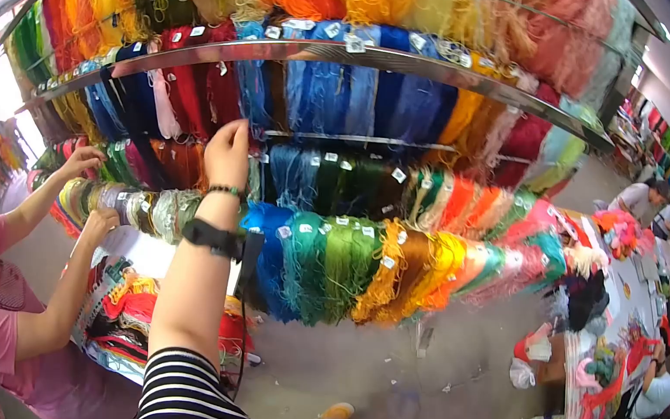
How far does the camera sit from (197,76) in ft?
1.42

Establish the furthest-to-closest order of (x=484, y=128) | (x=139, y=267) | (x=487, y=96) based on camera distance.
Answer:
(x=139, y=267) > (x=484, y=128) > (x=487, y=96)

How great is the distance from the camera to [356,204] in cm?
64.7

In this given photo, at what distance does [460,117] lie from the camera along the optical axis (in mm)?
430

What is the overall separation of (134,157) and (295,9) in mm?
639

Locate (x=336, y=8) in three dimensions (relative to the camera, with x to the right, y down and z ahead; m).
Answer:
(0.004, -0.323, 0.339)

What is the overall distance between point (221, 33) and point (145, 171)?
0.53 metres

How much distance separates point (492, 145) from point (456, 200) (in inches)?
7.10

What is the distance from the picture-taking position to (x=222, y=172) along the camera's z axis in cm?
35.0

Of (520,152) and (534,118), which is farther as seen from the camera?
(520,152)

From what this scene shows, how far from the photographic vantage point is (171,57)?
69.7 cm

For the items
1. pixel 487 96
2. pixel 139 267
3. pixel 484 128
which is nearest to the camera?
pixel 487 96

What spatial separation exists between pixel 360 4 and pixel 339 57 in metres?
0.33

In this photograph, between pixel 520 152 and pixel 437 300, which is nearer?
pixel 520 152

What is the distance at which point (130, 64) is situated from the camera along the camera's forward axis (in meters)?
0.68

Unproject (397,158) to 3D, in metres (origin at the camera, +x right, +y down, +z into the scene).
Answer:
(0.135, -0.111, 0.563)

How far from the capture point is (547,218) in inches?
21.21

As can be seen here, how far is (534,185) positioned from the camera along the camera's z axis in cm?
54.7

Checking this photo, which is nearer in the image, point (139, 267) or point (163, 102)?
point (163, 102)

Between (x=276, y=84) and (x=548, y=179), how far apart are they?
653 millimetres

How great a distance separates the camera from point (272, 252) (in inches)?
20.40

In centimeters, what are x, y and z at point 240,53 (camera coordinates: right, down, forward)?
(-63.0, -105.8, 150.4)

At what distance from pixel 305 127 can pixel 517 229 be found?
0.60m
